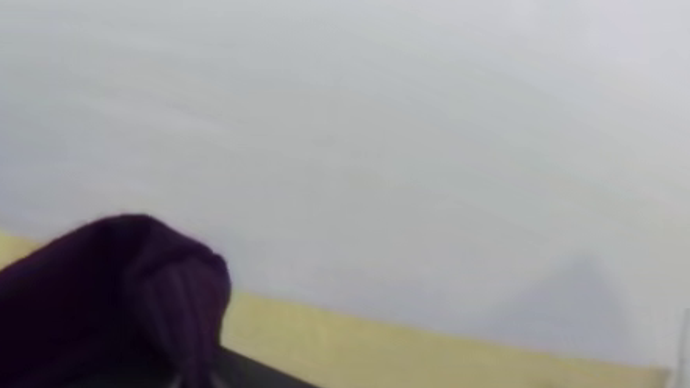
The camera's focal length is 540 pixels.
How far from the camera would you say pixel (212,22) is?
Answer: 35.0 cm or so.
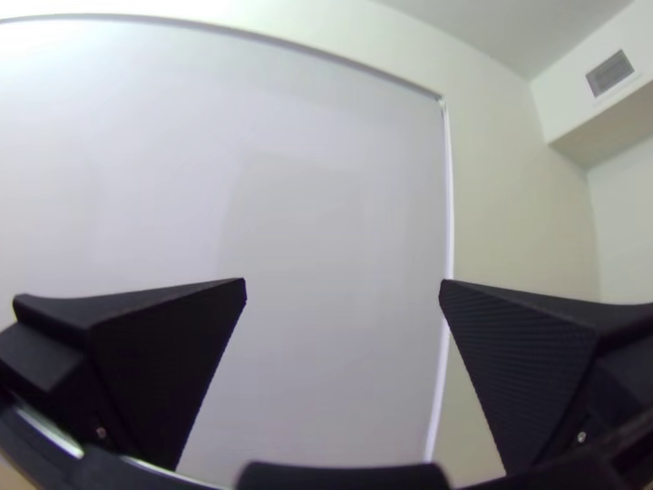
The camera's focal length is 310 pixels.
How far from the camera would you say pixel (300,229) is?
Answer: 66.2 cm or so.
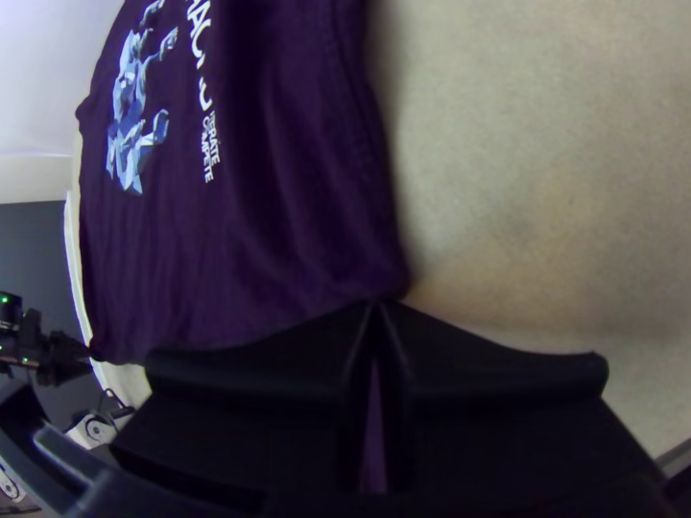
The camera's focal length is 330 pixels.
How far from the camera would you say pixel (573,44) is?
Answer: 6.5 cm or so.
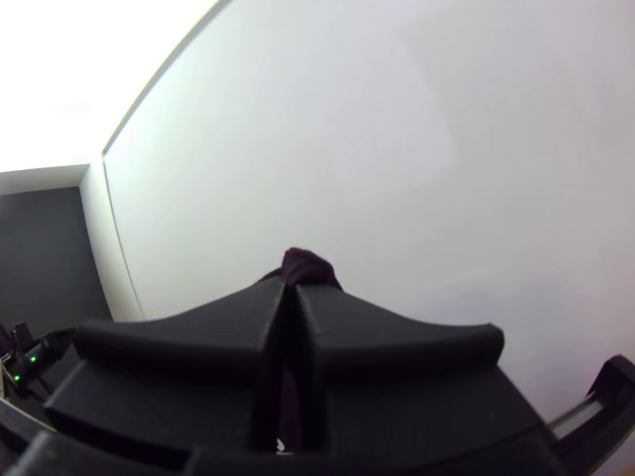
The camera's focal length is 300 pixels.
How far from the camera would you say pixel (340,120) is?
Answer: 48.0 cm or so.
